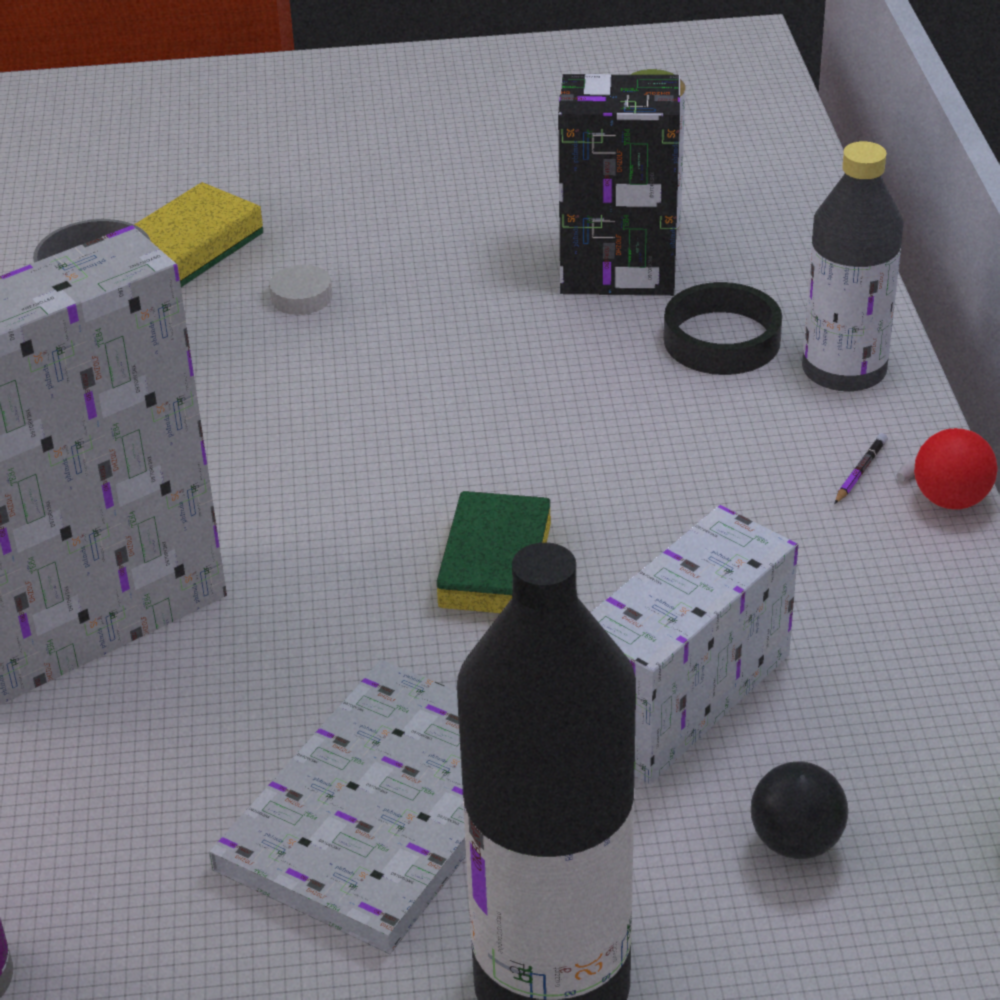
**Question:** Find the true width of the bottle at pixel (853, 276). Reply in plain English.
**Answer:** My estimate is 0.06 m.

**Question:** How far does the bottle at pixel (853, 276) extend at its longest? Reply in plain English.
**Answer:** My estimate is 0.19 m.

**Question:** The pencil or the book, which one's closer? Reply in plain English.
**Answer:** The book is nearer the lens.

